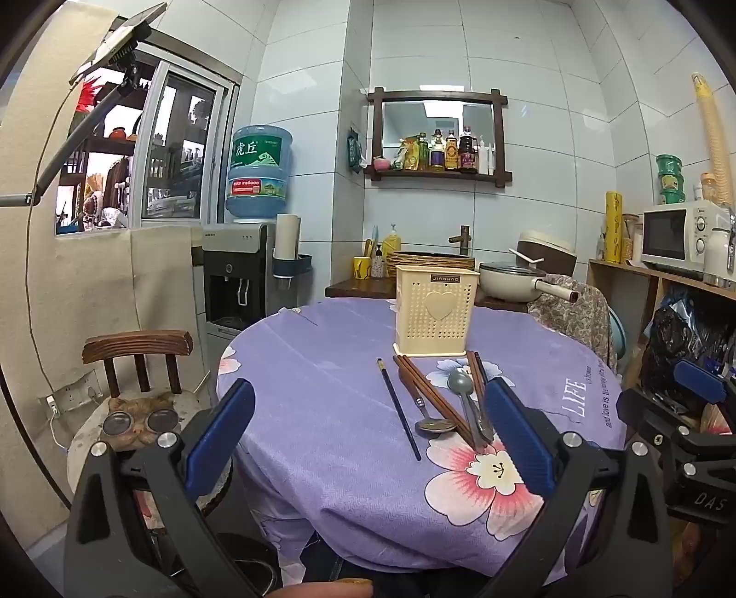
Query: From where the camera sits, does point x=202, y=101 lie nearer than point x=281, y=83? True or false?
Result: true
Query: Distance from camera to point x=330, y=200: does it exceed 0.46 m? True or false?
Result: true
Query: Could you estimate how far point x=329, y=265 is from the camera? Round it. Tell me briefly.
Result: 1.17 m, roughly.
